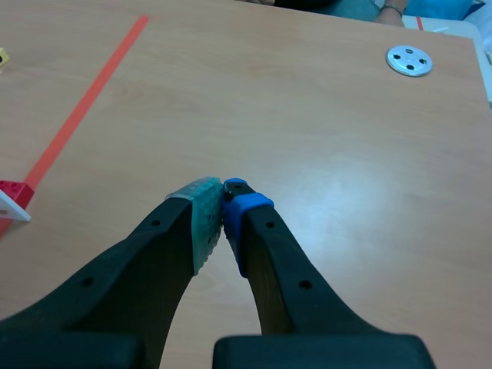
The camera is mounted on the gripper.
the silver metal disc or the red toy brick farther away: The silver metal disc
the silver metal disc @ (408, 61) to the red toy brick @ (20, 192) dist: 0.605 m
